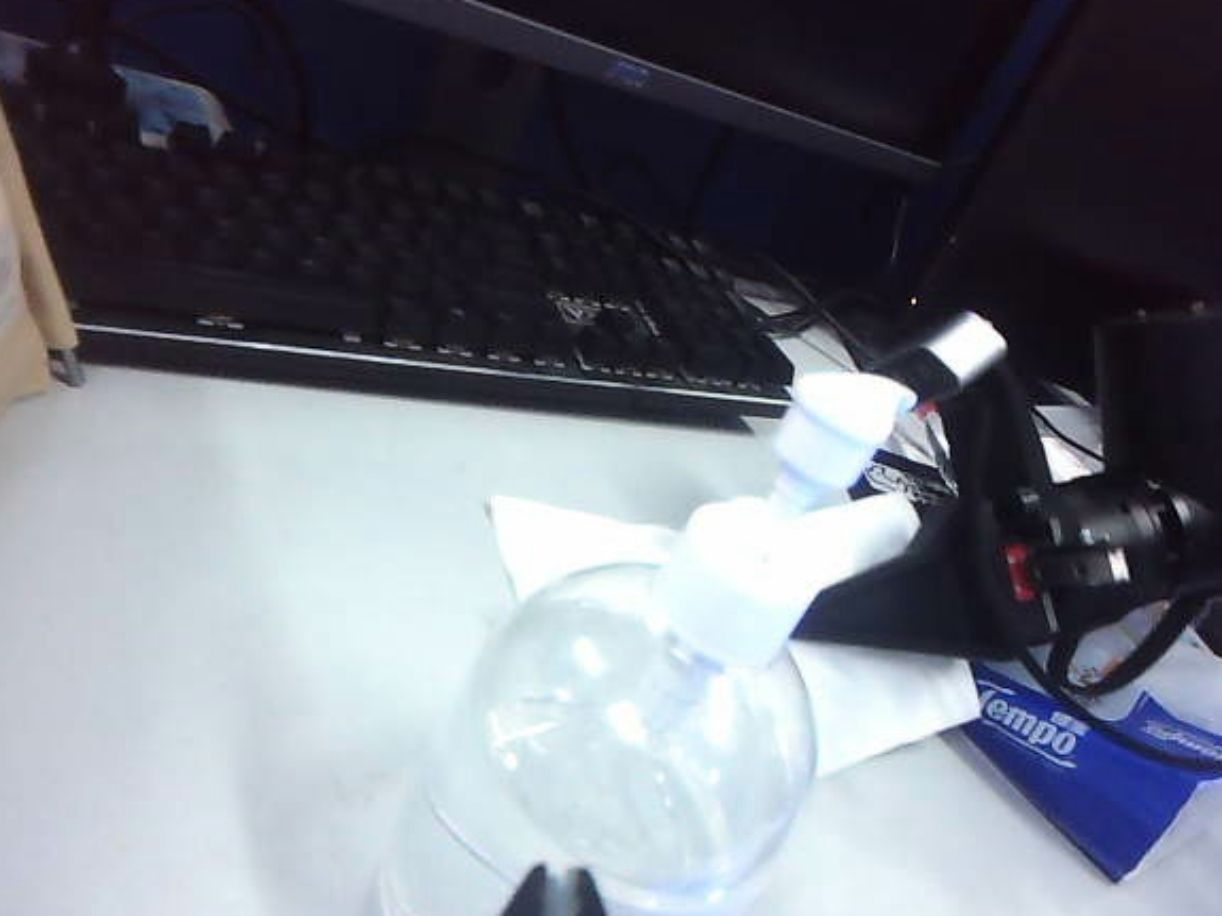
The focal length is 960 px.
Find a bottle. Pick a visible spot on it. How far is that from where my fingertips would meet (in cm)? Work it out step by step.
Where the fingertips would meet: at (559, 884), depth ≈ 9.5 cm
Bottle: at (628, 738), depth ≈ 19.1 cm
Ahead = object depth - fingertip depth = 19.1 - 9.5 = 9.6 cm
Right of the fingertips ≈ 0.4 cm
Down from the fingertips ≈ 1.0 cm
Total distance = √(ahead² + right² + down²) = √(9.6² + 0.4² + 1.0²) = 9.7 cm
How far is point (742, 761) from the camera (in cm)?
19.8
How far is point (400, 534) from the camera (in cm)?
35.2
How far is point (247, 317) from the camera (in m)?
0.374
